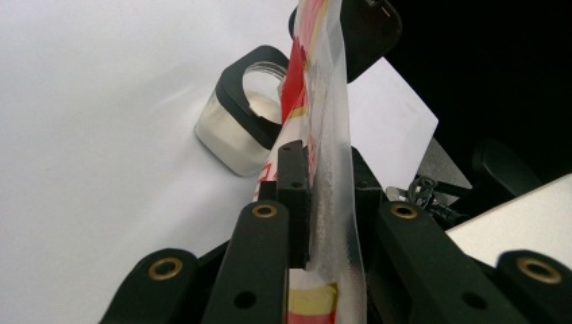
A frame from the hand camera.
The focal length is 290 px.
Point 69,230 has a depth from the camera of 19.8 centimeters.
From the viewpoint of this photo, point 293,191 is 8.2 centimeters away.
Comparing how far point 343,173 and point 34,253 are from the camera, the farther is point 34,253.
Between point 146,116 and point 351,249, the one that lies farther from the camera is point 146,116.
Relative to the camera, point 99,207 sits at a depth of 21.2 centimeters.
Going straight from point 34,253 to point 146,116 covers 12.5 centimeters.
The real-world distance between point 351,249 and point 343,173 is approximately 2.0 centimeters.
